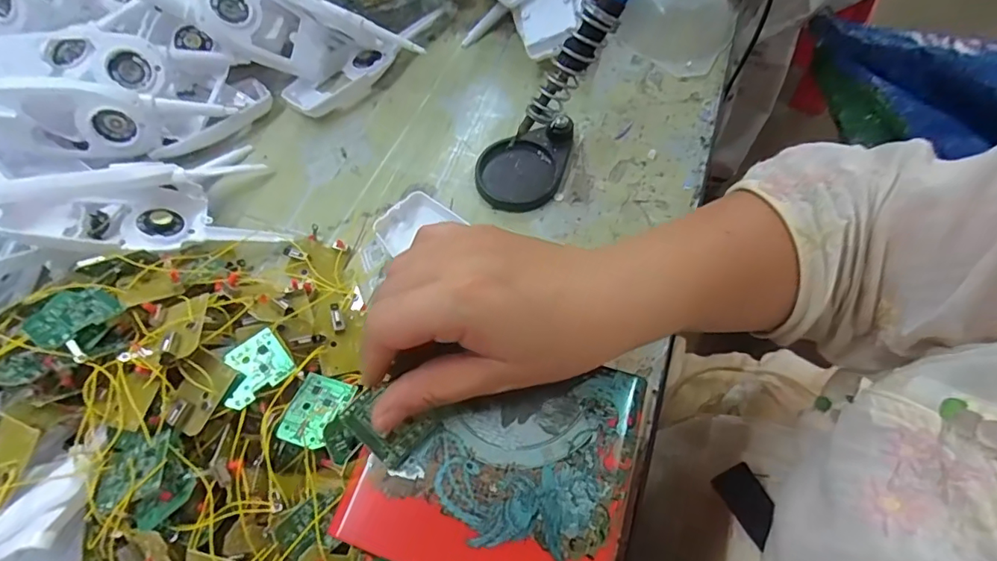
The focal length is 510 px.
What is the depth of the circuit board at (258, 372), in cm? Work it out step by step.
Edge pixels: (223, 404), (291, 356)
True size ≈ 4.9 cm
Apparent size = √((291 − 223)² + (404 − 356)²) = 83 px
Distance from the camera = focal length × true size ÷ apparent size = 510 × 4.9 ÷ 83 = 30.1 cm
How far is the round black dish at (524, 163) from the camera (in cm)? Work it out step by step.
Edge pixels: (475, 164), (568, 164)
True size ≈ 7.4 cm
Apparent size = 568 − 475 = 93 px
Distance from the camera = focal length × true size ÷ apparent size = 510 × 7.4 ÷ 93 = 40.6 cm
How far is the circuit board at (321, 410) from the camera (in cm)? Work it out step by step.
Edge pixels: (334, 379), (295, 445)
True size ≈ 4.5 cm
Apparent size = √((334 − 295)² + (445 − 379)²) = 77 px
Distance from the camera = focal length × true size ÷ apparent size = 510 × 4.5 ÷ 77 = 29.8 cm
